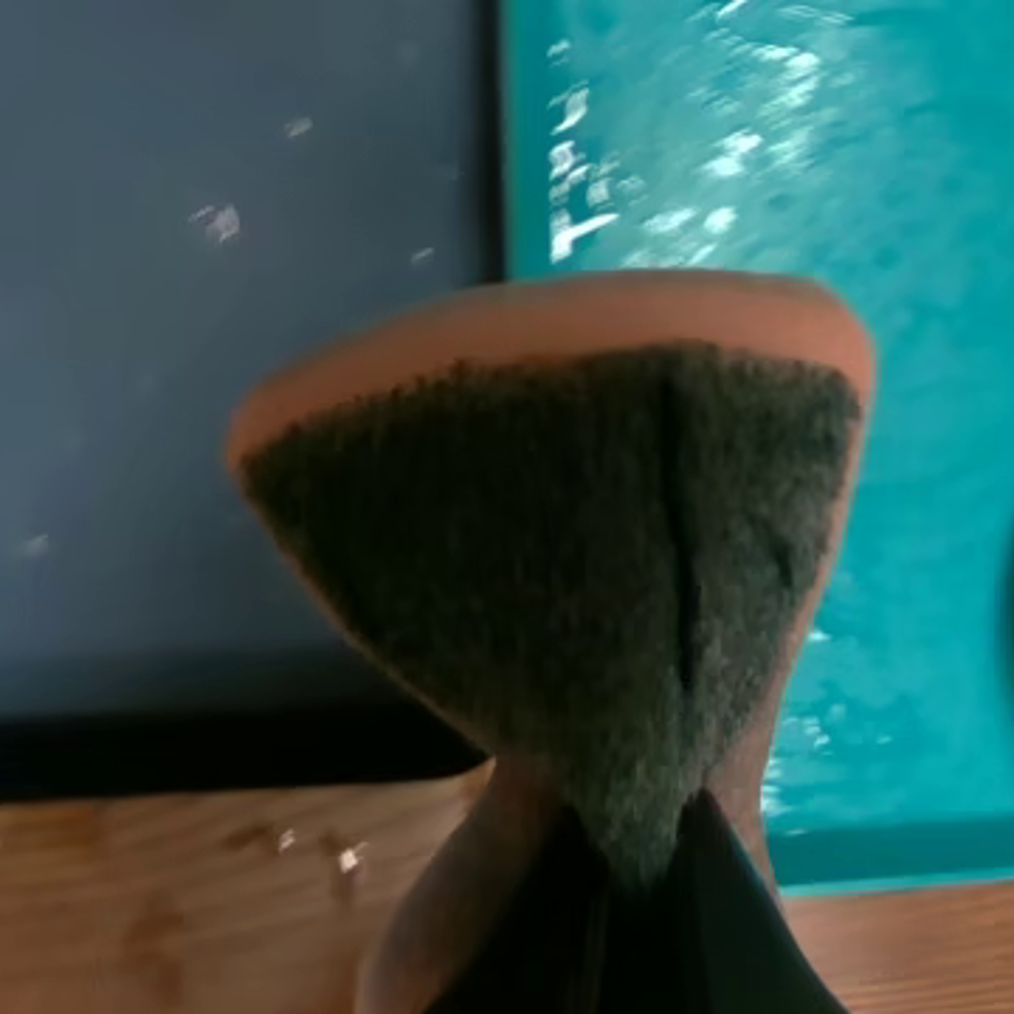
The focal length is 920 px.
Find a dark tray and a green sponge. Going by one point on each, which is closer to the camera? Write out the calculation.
Dark tray: at (85, 198), depth ≈ 22.8 cm
Green sponge: at (550, 519), depth ≈ 7.7 cm
Compare the depths: 7.7 < 22.8
Answer: green sponge
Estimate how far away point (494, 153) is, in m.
0.236
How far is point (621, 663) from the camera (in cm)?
7.9
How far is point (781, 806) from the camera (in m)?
0.294
